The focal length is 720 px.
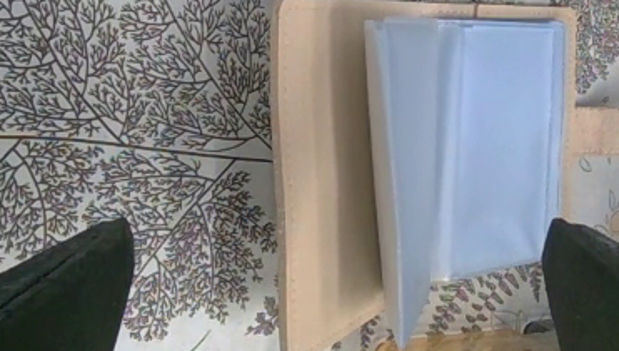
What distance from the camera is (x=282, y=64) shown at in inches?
7.94

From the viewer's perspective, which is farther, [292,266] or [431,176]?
[431,176]

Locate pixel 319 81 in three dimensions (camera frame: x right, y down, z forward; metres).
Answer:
(0.003, -0.028, 0.210)

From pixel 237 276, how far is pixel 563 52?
0.154 metres

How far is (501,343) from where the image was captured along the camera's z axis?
27.7cm

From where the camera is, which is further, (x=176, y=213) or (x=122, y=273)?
(x=176, y=213)

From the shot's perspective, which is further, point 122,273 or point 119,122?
point 119,122

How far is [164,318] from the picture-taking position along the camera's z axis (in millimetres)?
220

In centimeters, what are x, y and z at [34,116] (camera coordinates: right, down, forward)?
(-7.1, -1.5, 19.0)

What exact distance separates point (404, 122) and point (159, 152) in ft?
0.245

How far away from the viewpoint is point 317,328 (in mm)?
225

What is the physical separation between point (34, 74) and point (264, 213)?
81 millimetres

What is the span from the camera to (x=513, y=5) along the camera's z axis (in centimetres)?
27.0

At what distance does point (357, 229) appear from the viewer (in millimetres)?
231

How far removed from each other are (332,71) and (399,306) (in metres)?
0.077

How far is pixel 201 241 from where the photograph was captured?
0.221 metres

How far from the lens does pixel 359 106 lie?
0.733 ft
